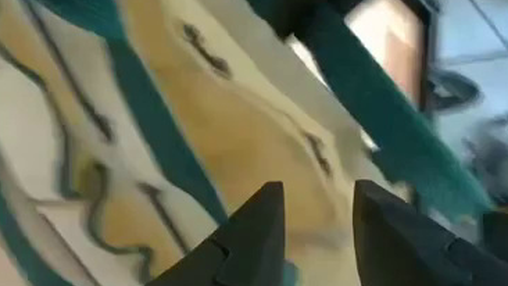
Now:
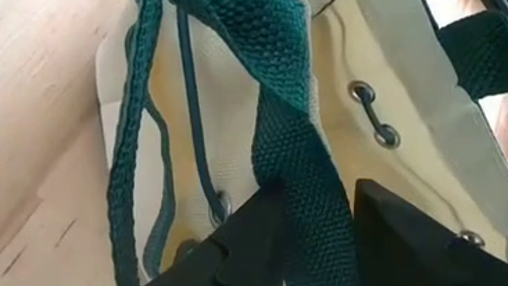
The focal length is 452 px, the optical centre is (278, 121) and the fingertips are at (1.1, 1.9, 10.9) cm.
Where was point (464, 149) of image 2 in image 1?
[280, 68]
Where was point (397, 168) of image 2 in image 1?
[238, 93]
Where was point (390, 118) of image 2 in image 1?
[217, 51]
